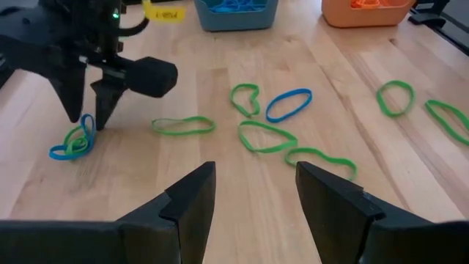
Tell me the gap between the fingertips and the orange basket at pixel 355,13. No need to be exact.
Distance is 42 cm.
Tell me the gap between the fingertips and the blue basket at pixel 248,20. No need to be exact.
Distance is 38 cm.
